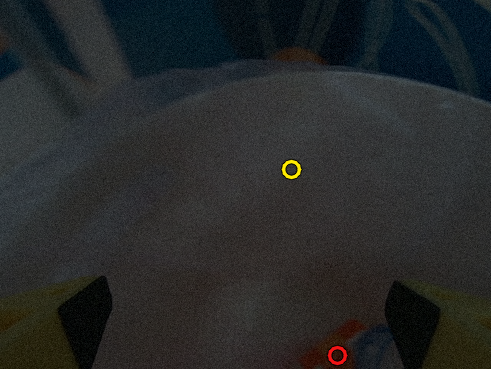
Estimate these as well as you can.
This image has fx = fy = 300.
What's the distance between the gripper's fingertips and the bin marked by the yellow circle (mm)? 123 mm
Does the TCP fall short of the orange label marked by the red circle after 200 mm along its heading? no
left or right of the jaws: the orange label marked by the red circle right
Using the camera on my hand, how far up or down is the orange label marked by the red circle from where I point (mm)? 205 mm down
